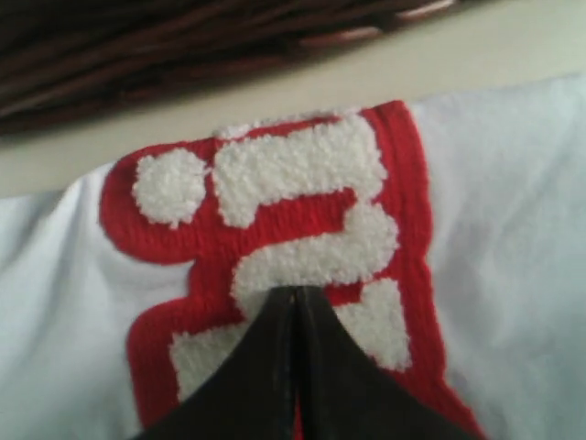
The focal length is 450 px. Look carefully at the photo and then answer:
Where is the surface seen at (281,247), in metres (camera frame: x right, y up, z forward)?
(-0.003, -0.013, 0.120)

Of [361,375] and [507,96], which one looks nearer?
[361,375]

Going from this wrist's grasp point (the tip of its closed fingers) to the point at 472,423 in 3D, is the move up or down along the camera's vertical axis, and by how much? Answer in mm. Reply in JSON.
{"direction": "down", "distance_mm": 26}

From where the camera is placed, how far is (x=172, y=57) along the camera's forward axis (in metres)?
0.132

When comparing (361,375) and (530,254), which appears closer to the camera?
(361,375)

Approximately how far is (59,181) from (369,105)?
10.6cm

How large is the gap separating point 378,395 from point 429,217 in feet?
0.218

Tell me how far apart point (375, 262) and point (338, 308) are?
1.6cm

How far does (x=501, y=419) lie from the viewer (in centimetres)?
11.8

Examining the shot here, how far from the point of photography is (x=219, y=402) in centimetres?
6.7

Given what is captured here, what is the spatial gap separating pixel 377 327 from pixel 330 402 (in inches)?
2.19

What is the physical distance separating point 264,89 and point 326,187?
54 millimetres

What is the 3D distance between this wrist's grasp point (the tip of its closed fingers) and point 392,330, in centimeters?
2.5

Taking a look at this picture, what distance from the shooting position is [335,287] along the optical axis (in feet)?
0.392

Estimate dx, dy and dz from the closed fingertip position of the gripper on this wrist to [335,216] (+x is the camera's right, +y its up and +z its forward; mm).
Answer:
(10, 27, 2)

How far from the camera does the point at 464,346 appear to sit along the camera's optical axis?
121 mm

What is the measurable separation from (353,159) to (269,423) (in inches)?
3.02

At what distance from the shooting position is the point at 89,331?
0.119 meters

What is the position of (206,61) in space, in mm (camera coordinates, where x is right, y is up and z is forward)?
(-26, 42, 139)

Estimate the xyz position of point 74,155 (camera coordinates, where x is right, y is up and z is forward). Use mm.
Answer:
(-71, 15, 149)

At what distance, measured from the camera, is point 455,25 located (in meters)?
0.169

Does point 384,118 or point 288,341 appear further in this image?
point 384,118

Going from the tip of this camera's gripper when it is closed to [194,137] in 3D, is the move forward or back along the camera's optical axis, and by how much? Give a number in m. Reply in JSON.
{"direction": "forward", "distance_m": 0.033}

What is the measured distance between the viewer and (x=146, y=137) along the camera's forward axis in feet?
0.497

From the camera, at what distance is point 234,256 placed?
0.120 meters
